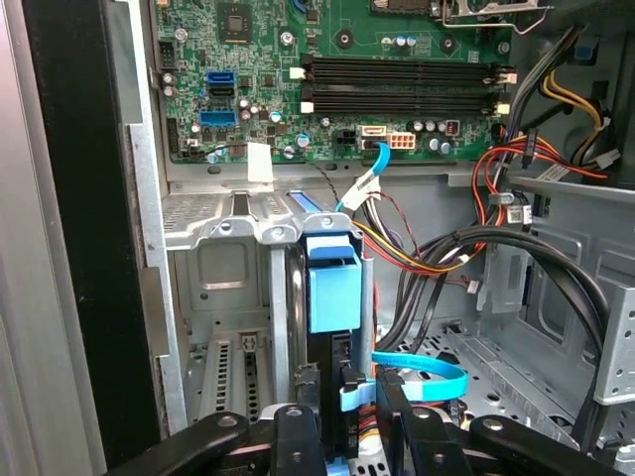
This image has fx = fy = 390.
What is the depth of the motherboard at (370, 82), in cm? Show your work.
True span: about 24.1 cm
Edge pixels: (161, 82), (512, 82)
Span in pixels = 512 - 161 = 351 px
Depth = focal length * true span / span in pixels = 390 * 24.1 / 351 = 26.8 cm
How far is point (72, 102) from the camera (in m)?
0.107
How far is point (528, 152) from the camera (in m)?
0.269
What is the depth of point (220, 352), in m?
0.290
